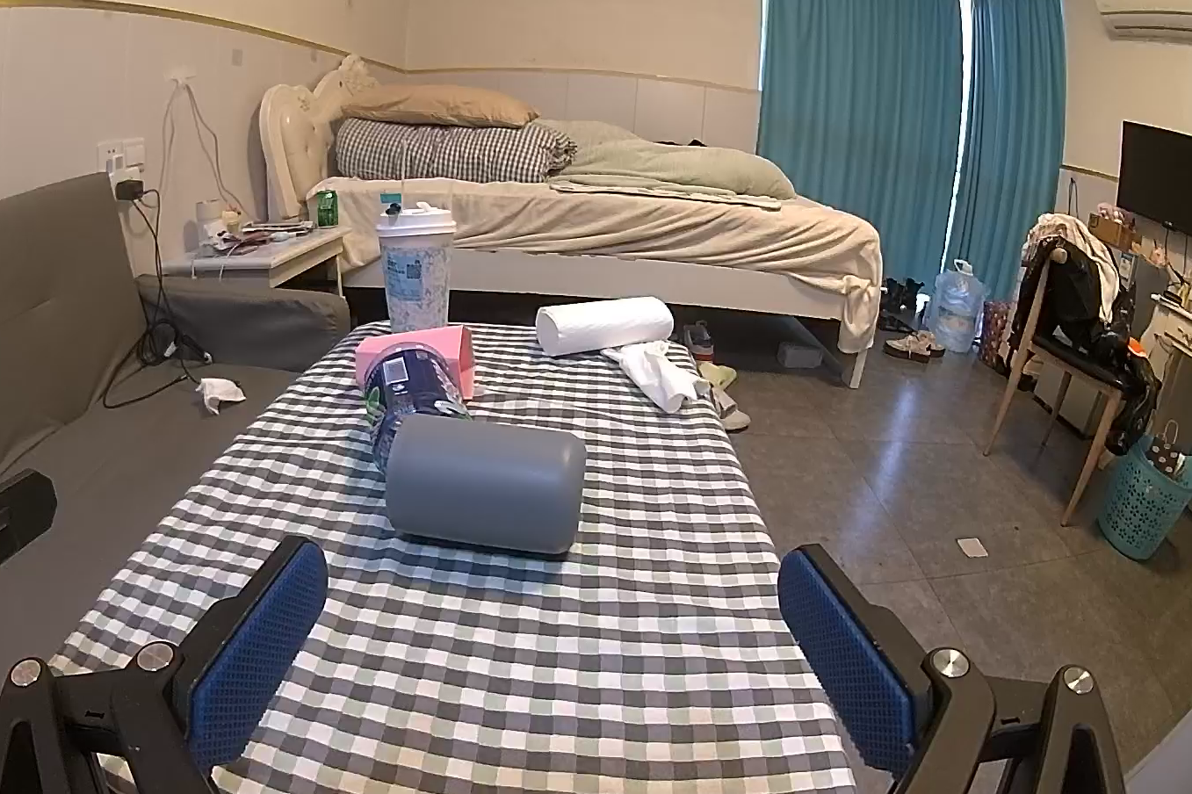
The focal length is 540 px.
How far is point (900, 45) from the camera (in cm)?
245.9
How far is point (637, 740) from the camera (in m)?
0.191
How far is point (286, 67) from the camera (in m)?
1.580
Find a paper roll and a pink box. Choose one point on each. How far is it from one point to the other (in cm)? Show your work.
Paper roll: pixel (567, 329), depth ≈ 55.1 cm
Pink box: pixel (451, 341), depth ≈ 43.4 cm
Offset in the image plane ≈ 10.0 cm
Depth offset = 55.1 - 43.4 = 11.7 cm
Total distance = √(offset in the image plane² + depth offset²) = √(10.0² + 11.7²) = 15.4 cm
